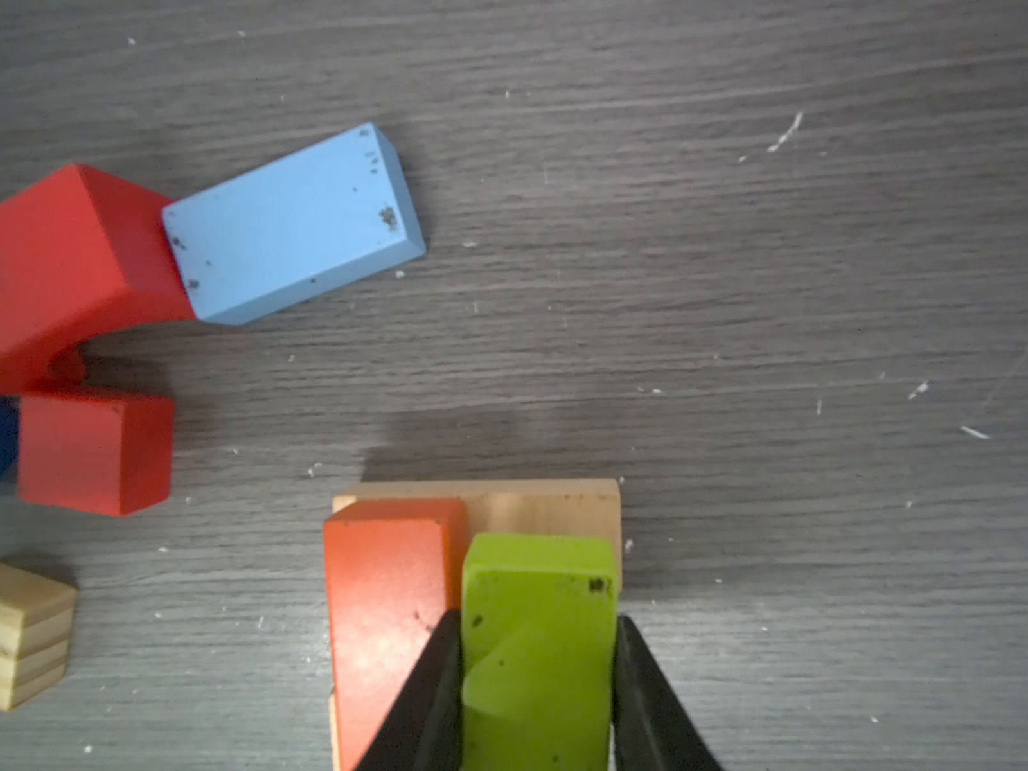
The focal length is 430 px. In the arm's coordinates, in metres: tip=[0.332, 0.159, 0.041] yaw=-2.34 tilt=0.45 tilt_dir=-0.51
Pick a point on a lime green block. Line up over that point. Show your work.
Lime green block: pixel (535, 567)
Where the gripper would land: (550, 632)
Gap right in the image ≈ -0.001 m
Gap up in the image ≈ 0.020 m
Image right, in the arm's axes = (cos(yaw), sin(yaw)) = (cos(-2.34), sin(-2.34)) = (-0.696, -0.718)
Image up, in the arm's axes = (-sin(yaw), cos(yaw)) = (0.718, -0.696)
Move = gap right * image right + gap up * image up = -0.001 * (-0.696, -0.718) + 0.020 * (0.718, -0.696) = (0.015, -0.013) m
New position = tip + move = (0.332, 0.159) + (0.015, -0.013) = (0.347, 0.146) m
Distance to move = sqrt(0.015^2 + (-0.013)^2) = 0.01985 m
Already lined up (within 0.02 m)? 0.01985 < 0.02, so yes
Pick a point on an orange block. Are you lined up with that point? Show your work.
Orange block: pixel (386, 601)
Where the gripper would land: (550, 632)
Gap right in the image ≈ -0.037 m
Gap up in the image ≈ 0.006 m
Image right, in the arm's axes = (cos(yaw), sin(yaw)) = (cos(-2.34), sin(-2.34)) = (-0.696, -0.718)
Image up, in the arm's axes = (-sin(yaw), cos(yaw)) = (0.718, -0.696)
Move = gap right * image right + gap up * image up = -0.037 * (-0.696, -0.718) + 0.006 * (0.718, -0.696) = (0.030, 0.022) m
New position = tip + move = (0.332, 0.159) + (0.030, 0.022) = (0.362, 0.181) m
Distance to move = sqrt(0.030^2 + 0.022^2) = 0.037 m
Lined up (within 0.02 m)? 0.037 >= 0.02, so no
